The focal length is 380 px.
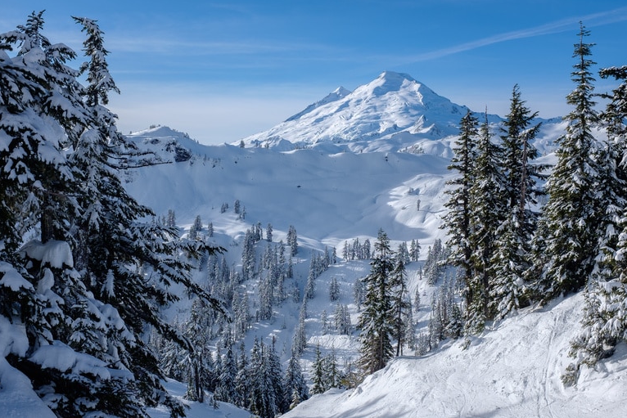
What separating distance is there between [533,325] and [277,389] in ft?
150

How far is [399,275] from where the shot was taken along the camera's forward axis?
35999mm

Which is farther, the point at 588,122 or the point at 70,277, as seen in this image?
the point at 588,122

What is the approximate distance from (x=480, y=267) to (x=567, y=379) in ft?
40.7

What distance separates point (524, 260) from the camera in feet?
83.5

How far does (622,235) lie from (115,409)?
729 inches

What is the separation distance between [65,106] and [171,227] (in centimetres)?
521

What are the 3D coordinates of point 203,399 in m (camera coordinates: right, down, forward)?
(-12.42, 21.58, 43.12)

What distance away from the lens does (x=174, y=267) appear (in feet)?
38.8

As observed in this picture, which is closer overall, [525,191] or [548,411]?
[548,411]

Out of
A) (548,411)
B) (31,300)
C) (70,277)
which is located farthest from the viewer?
(548,411)

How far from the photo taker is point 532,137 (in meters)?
26.6

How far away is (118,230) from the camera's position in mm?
11485

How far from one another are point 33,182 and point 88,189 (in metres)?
3.18

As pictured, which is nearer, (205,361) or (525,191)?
(525,191)

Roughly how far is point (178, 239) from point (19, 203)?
5.67 metres

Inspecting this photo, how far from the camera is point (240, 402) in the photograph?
65074 mm

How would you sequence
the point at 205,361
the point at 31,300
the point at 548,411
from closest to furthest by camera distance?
the point at 31,300
the point at 548,411
the point at 205,361

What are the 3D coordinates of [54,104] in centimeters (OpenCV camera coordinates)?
(-500, -202, 757)

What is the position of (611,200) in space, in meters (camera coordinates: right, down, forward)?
(15.66, -0.46, 19.79)

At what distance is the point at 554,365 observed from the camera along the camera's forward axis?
55.4ft

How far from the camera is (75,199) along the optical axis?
963 centimetres

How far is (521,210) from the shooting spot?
2610 cm
